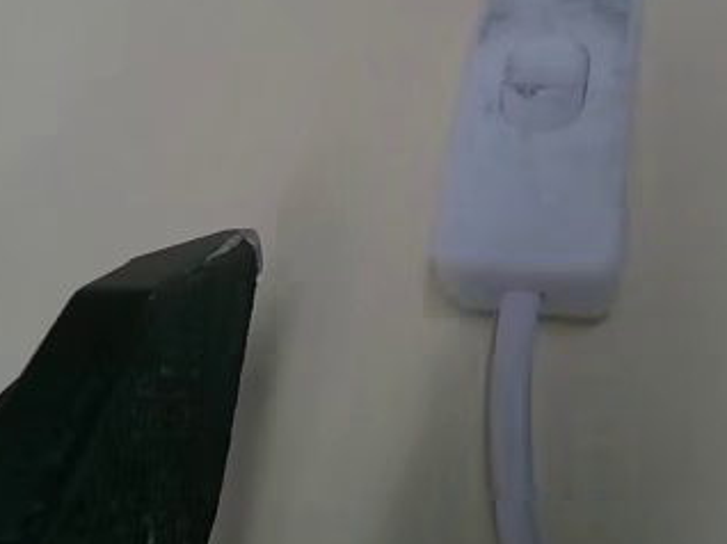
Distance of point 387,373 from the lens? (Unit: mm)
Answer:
122 mm.
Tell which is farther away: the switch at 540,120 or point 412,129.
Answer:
Point 412,129.
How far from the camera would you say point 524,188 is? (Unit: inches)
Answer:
4.5 in.
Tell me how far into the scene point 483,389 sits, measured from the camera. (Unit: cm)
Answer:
11.8 cm.
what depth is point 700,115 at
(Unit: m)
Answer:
0.129 m.
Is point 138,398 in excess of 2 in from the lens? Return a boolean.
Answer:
True
